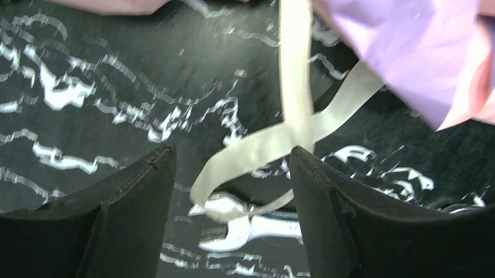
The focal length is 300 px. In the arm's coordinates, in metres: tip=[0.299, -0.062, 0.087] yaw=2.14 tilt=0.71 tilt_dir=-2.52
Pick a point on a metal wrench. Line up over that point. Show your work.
Metal wrench: at (246, 229)
Going straight down, the gripper lands at: (237, 123)
Error right in the picture ≈ 0.008 m
Error up in the picture ≈ -0.082 m
Picture right, in the arm's axes = (cos(yaw), sin(yaw)) = (cos(2.14), sin(2.14)) = (-0.539, 0.842)
Picture up, in the arm's axes = (-sin(yaw), cos(yaw)) = (-0.842, -0.539)
Move = error right · picture right + error up · picture up = 0.008 · (-0.539, 0.842) + (-0.082) · (-0.842, -0.539) = (0.065, 0.051) m
Goal = tip + move = (0.299, -0.062) + (0.065, 0.051) = (0.364, -0.011) m
Length of the move = √(0.065² + 0.051²) = 0.083 m
Lined up before moving (within 0.02 m)? 0.083 ≥ 0.02, so no
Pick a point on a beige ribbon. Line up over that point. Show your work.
Beige ribbon: at (255, 154)
Going straight down, the gripper lands at: (237, 123)
Error right in the picture ≈ 0.014 m
Error up in the picture ≈ -0.023 m
Picture right, in the arm's axes = (cos(yaw), sin(yaw)) = (cos(2.14), sin(2.14)) = (-0.539, 0.842)
Picture up, in the arm's axes = (-sin(yaw), cos(yaw)) = (-0.842, -0.539)
Move = error right · picture right + error up · picture up = 0.014 · (-0.539, 0.842) + (-0.023) · (-0.842, -0.539) = (0.012, 0.024) m
Goal = tip + move = (0.299, -0.062) + (0.012, 0.024) = (0.311, -0.038) m
Length of the move = √(0.012² + 0.024²) = 0.027 m
Lined up before moving (within 0.02 m)? 0.027 ≥ 0.02, so no
